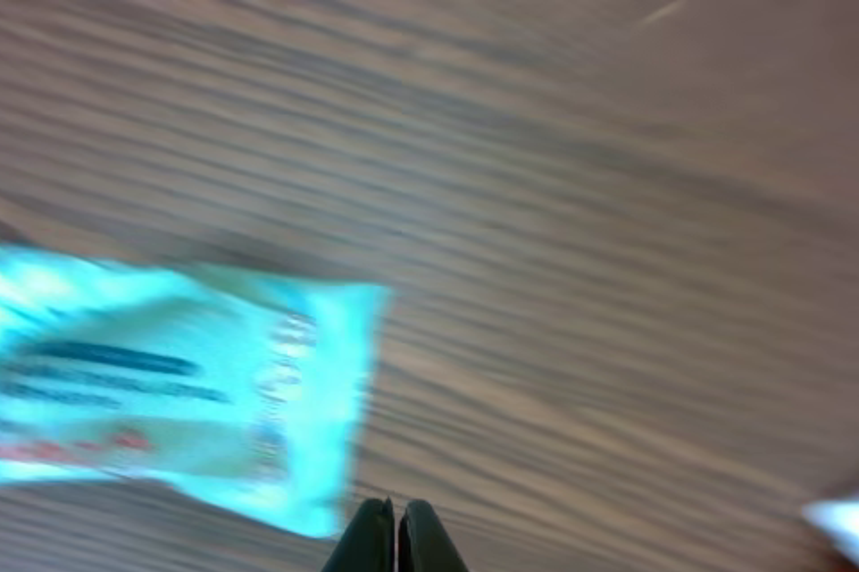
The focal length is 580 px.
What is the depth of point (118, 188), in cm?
18.5
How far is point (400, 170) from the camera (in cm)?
20.8
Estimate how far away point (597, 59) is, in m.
0.228
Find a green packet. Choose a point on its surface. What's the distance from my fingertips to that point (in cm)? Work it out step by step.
Where the fingertips would meet: at (395, 532), depth ≈ 9.5 cm
Green packet: at (113, 369), depth ≈ 16.0 cm
Forward = object depth - fingertip depth = 16.0 - 9.5 = 6.5 cm
Right of the fingertips ≈ -7.8 cm
Down from the fingertips ≈ -2.1 cm
Distance = √(forward² + right² + down²) = √(6.5² + (-7.8)² + (-2.1)²) = 10.4 cm
